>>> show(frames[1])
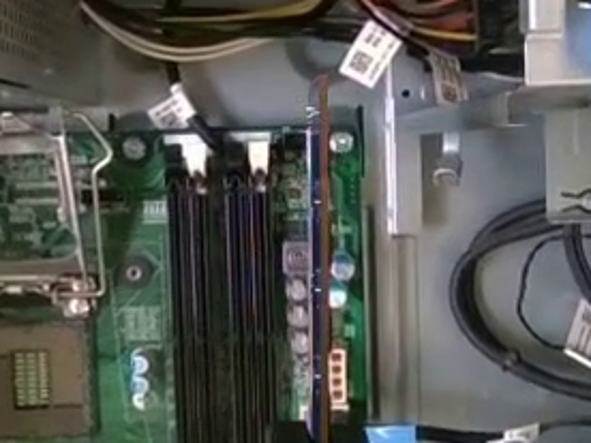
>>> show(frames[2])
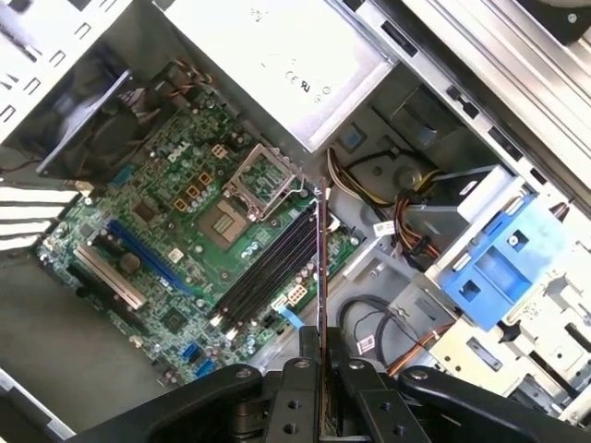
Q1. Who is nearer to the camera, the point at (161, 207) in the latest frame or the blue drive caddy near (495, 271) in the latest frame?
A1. The blue drive caddy near (495, 271) in the latest frame

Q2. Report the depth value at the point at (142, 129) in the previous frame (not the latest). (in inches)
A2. 11.8 inches

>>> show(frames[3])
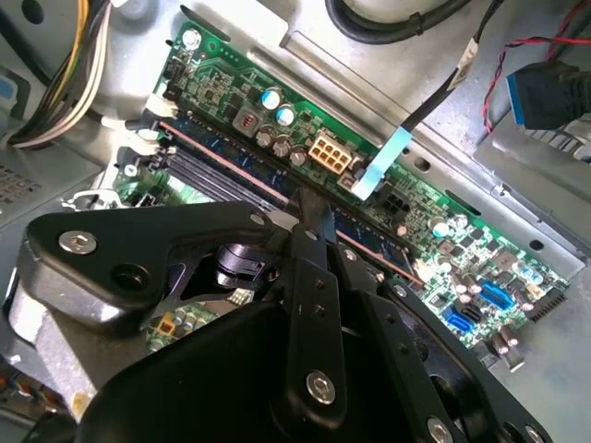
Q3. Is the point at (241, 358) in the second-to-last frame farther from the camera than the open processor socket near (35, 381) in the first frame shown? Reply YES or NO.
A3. YES

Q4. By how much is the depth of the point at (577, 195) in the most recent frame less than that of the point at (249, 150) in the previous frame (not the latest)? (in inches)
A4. 10.1 inches

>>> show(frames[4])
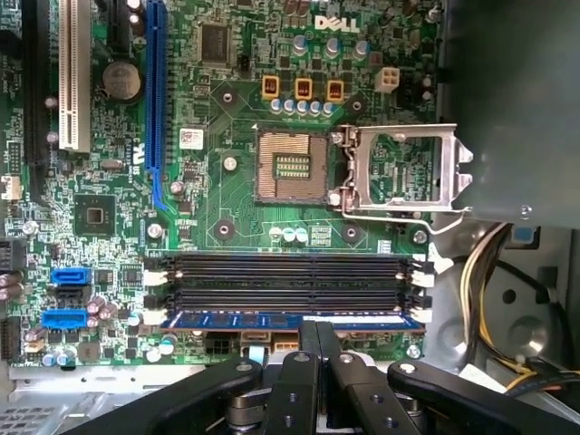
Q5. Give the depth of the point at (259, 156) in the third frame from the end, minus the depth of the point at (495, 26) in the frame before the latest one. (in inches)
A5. 8.2 inches

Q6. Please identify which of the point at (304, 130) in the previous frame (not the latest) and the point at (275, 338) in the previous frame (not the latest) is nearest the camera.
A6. The point at (275, 338) in the previous frame (not the latest)

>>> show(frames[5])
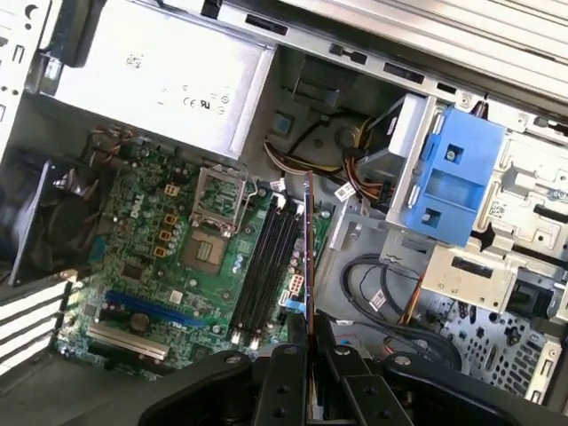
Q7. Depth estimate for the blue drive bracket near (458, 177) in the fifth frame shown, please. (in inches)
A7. 8.8 inches

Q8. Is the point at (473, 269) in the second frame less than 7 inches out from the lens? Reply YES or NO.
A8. NO

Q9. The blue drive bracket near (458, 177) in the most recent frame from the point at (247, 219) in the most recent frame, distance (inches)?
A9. 8.6 inches

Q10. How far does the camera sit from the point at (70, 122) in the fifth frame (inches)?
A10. 10.9 inches

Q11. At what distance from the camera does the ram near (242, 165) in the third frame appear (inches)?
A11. 6.3 inches

